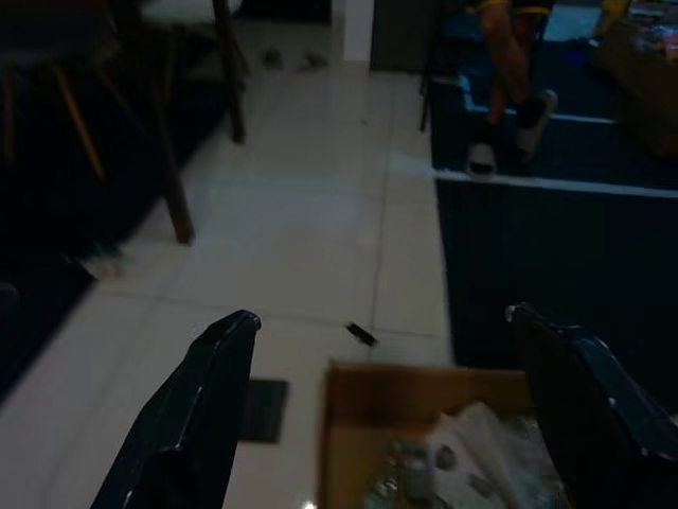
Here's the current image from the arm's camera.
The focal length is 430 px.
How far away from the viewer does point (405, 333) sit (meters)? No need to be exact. Around 1.05 m.
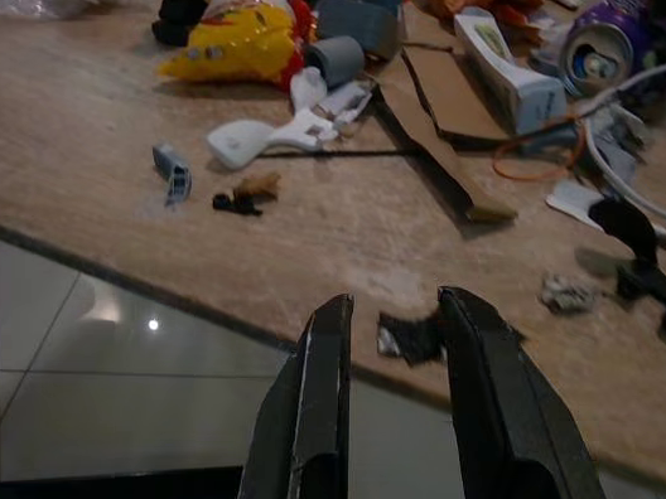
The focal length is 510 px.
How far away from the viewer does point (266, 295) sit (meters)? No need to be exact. Around 0.19 m.
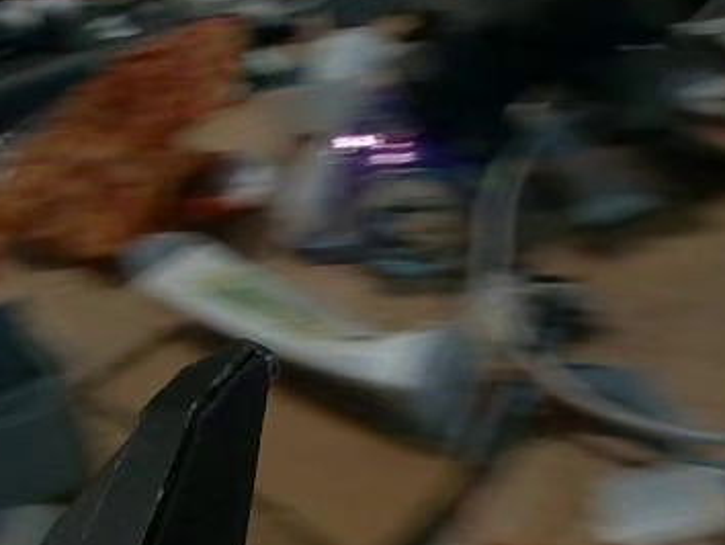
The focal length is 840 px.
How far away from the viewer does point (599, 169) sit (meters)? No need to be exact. Around 0.35 m.
